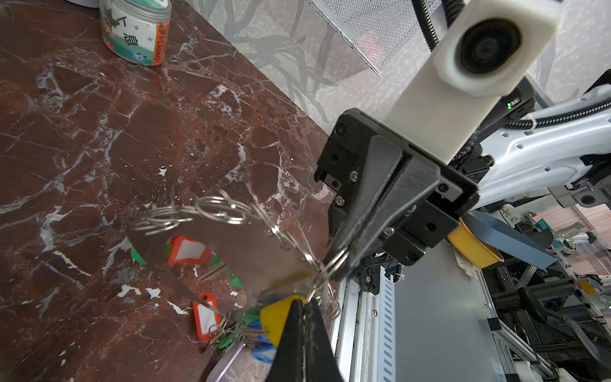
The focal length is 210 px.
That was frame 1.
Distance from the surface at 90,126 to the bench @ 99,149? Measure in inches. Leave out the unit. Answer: 1.3
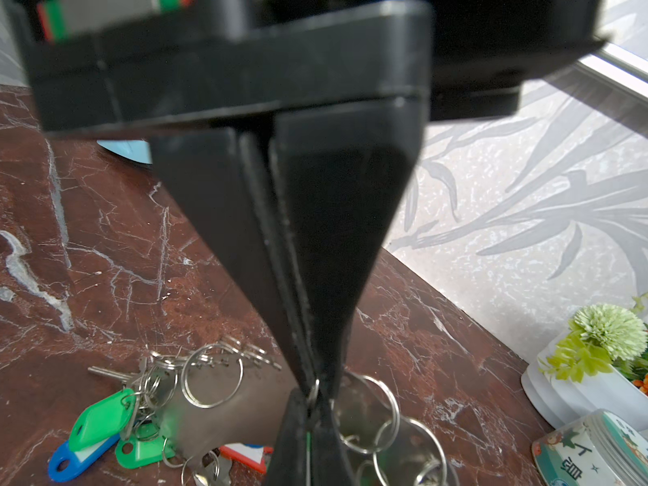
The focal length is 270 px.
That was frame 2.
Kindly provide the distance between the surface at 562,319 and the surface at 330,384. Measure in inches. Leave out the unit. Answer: 24.6
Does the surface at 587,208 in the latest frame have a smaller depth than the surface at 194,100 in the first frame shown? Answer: no
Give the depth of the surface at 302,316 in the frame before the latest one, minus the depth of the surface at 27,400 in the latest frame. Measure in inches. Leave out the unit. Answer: -2.8
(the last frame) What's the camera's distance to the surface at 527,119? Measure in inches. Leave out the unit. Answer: 18.5
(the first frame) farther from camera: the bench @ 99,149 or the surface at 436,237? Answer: bench @ 99,149
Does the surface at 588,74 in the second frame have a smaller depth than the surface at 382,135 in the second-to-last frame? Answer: no
